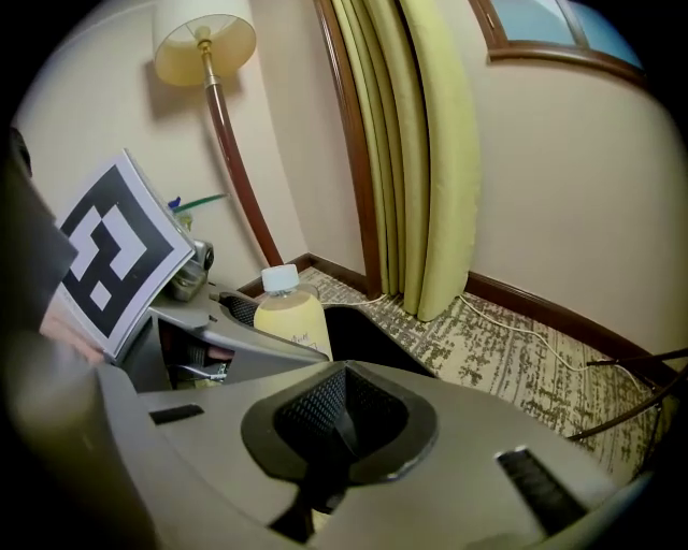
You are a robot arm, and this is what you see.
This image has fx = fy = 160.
Along the camera's viewing axis, the point at (x=476, y=204) is 16.3 in out.
The point at (x=271, y=141) is more remote from the camera than the point at (x=471, y=341) by 9.7 in.
The point at (x=425, y=220) sits 15.8 in from the camera.
Seen from the camera, the point at (x=240, y=200) lies at a depth of 20.7 in.
Of the point at (x=254, y=355) and the point at (x=317, y=199), the camera is closer to the point at (x=254, y=355).
